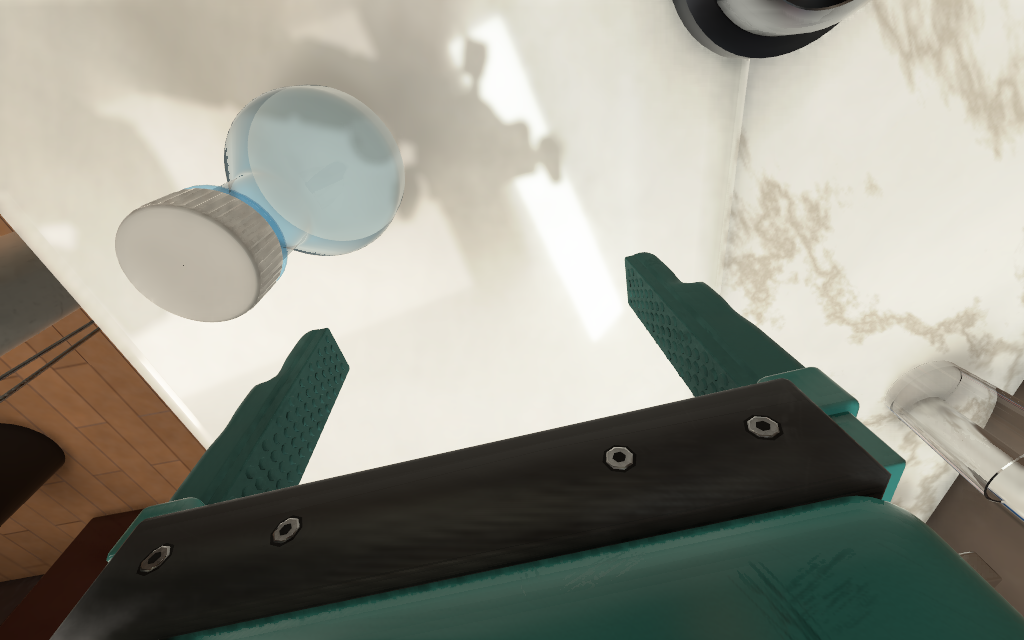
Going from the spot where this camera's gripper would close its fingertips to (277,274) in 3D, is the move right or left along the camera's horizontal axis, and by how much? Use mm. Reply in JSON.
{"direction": "left", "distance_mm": 59}

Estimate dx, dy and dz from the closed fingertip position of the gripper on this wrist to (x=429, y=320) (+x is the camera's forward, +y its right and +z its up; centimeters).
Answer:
(10.6, -4.1, -0.2)

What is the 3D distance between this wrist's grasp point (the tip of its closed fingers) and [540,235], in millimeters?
99

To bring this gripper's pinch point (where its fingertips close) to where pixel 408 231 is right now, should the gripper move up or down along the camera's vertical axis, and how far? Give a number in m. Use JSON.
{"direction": "up", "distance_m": 0.048}

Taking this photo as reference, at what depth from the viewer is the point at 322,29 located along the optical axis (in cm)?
17.6

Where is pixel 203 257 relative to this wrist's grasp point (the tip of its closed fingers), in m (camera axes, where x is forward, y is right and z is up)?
(-0.049, -0.068, 0.014)

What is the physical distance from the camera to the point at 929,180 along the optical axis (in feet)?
0.841

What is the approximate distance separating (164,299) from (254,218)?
0.032 m

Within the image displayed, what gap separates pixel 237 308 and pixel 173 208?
0.029m

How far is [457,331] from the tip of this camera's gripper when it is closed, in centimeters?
11.5

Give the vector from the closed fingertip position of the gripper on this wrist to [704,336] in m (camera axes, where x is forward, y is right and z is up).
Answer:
(-0.055, 0.058, -0.006)

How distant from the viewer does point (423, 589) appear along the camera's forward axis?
49mm

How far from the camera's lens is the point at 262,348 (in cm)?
26.0

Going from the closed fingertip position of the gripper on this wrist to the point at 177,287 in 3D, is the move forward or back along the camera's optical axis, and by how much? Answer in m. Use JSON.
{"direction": "back", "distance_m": 0.045}

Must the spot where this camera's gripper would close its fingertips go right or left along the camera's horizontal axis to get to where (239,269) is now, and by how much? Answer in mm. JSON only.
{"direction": "left", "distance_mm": 60}

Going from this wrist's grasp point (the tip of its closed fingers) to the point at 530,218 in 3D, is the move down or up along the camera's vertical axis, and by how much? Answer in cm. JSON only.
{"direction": "up", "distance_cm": 5.6}

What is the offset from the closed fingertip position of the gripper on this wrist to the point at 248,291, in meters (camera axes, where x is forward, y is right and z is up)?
(-0.043, -0.060, 0.006)

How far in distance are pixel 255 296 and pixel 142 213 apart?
0.030 metres

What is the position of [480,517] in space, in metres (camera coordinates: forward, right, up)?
(0.055, -0.004, -0.027)

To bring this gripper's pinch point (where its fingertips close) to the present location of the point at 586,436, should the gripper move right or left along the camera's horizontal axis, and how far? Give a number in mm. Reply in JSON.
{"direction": "right", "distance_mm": 23}
